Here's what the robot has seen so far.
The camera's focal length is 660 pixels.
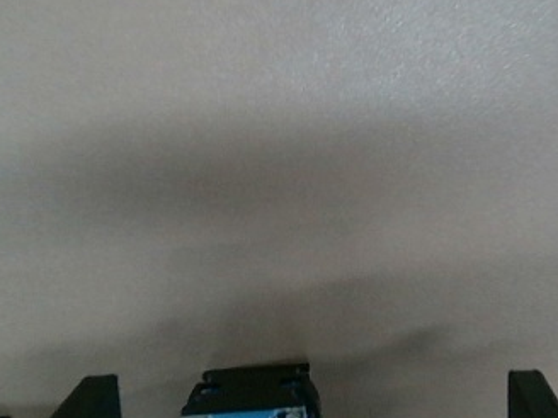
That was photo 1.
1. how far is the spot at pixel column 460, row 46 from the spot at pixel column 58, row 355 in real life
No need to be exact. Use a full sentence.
The direct distance between the spot at pixel column 58, row 355 and the spot at pixel column 460, row 46 works out to 15 centimeters.
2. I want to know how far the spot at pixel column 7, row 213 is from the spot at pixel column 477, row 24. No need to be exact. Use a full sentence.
The segment joining the spot at pixel column 7, row 213 and the spot at pixel column 477, row 24 has a length of 15 centimeters.
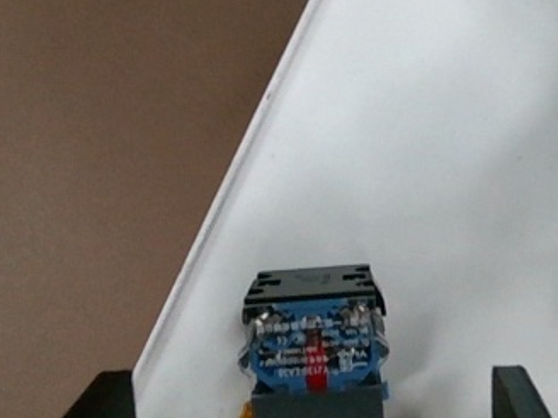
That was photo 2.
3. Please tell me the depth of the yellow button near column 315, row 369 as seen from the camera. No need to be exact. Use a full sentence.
The camera's distance to the yellow button near column 315, row 369 comes out to 18 centimeters.
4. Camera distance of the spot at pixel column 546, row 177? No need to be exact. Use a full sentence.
The spot at pixel column 546, row 177 sits 19 centimeters from the camera.
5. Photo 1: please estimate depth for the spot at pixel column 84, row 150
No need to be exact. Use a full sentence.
The spot at pixel column 84, row 150 lies at roughly 20 centimeters from the camera.
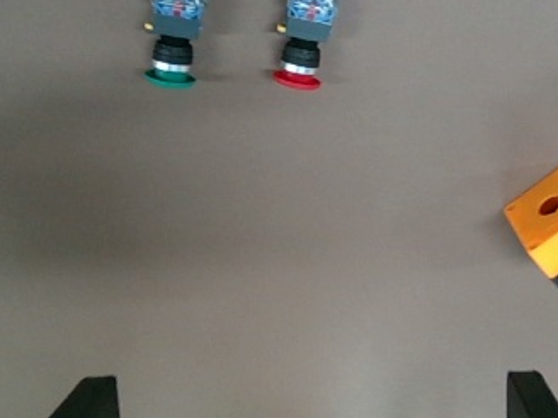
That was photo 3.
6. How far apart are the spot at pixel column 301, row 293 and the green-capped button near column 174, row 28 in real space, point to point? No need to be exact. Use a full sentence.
In the real scene, the spot at pixel column 301, row 293 and the green-capped button near column 174, row 28 are separated by 27 centimeters, point to point.
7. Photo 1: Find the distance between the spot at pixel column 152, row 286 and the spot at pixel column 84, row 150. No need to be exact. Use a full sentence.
The Euclidean distance from the spot at pixel column 152, row 286 to the spot at pixel column 84, row 150 measures 5 centimeters.
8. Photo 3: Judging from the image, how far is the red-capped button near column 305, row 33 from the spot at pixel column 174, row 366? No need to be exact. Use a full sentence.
The actual distance between the red-capped button near column 305, row 33 and the spot at pixel column 174, row 366 is close to 36 centimeters.
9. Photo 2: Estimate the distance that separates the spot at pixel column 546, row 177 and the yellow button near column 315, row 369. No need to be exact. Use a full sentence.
The actual distance between the spot at pixel column 546, row 177 and the yellow button near column 315, row 369 is close to 9 centimeters.
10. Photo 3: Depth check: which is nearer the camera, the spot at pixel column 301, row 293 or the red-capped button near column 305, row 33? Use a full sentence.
Between the spot at pixel column 301, row 293 and the red-capped button near column 305, row 33, the one more in the foreground is the red-capped button near column 305, row 33.
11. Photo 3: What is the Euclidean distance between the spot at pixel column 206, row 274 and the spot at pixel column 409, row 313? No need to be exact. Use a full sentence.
Going straight from the spot at pixel column 206, row 274 to the spot at pixel column 409, row 313 covers 19 centimeters.
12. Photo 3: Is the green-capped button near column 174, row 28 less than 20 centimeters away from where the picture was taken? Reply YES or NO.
NO
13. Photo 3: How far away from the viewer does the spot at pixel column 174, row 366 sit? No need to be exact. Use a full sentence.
The camera sees the spot at pixel column 174, row 366 at a depth of 66 centimeters.
